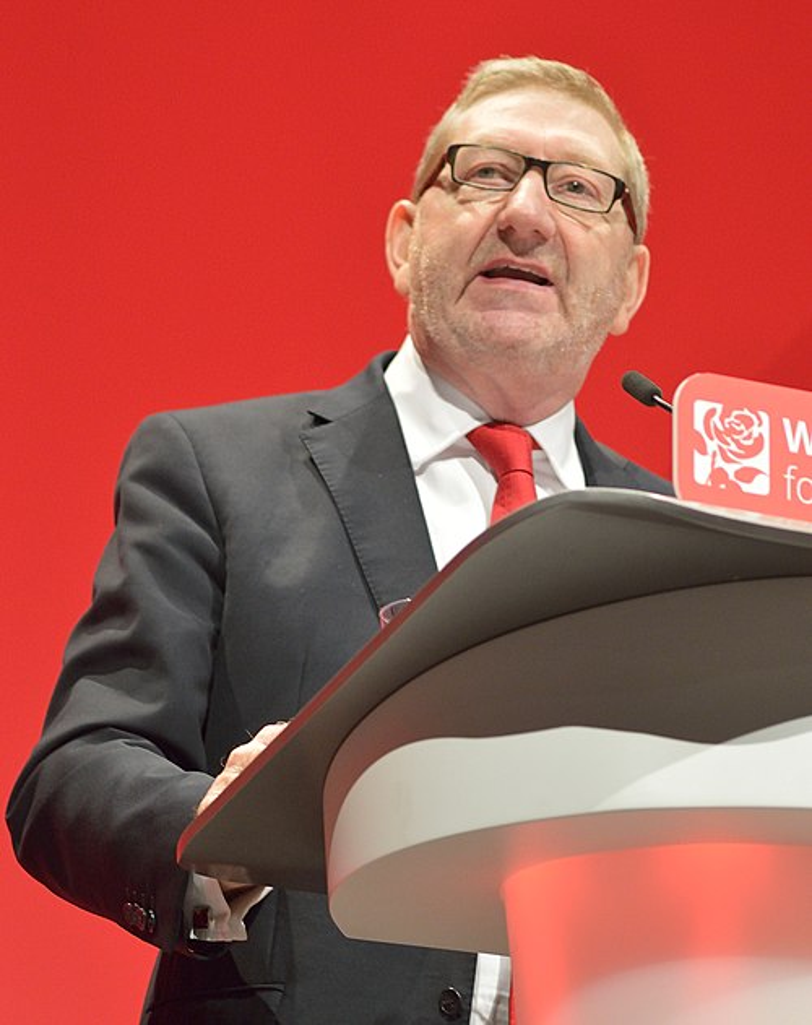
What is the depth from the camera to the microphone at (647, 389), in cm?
341.1
